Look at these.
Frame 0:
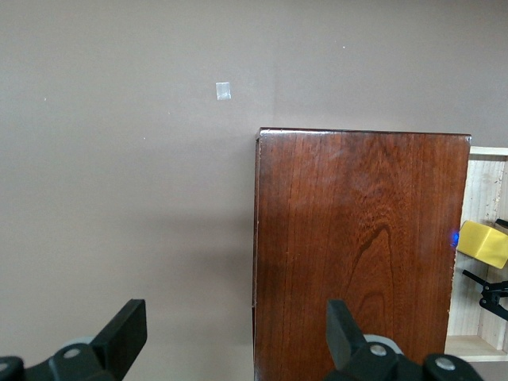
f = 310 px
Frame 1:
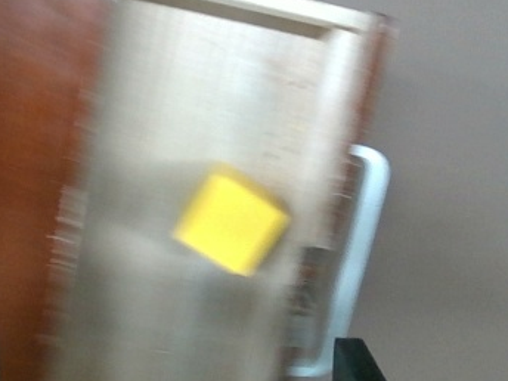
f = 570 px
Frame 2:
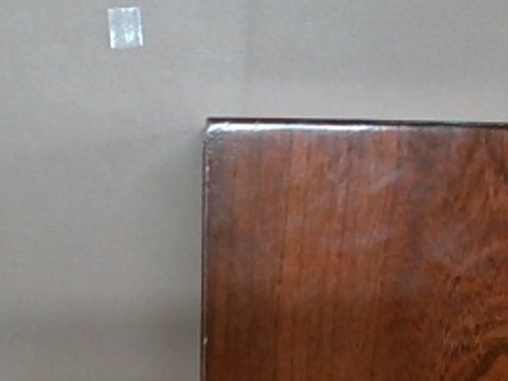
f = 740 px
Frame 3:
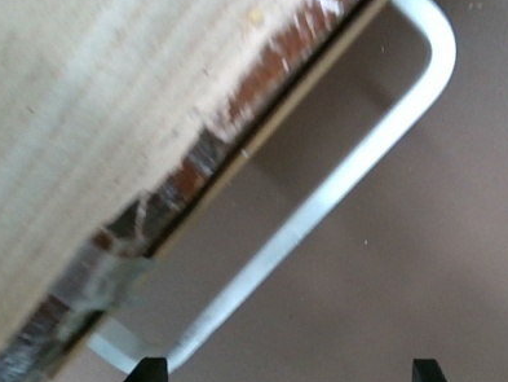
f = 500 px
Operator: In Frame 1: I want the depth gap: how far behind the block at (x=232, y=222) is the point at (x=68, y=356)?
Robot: 58 millimeters.
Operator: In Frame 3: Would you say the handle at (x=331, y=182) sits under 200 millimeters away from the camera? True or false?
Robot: False.
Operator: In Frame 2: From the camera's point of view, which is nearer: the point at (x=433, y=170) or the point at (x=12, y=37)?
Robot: The point at (x=433, y=170).
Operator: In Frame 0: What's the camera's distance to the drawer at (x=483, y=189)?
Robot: 477 millimeters.
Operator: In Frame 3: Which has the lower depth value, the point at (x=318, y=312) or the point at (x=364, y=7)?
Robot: The point at (x=364, y=7).
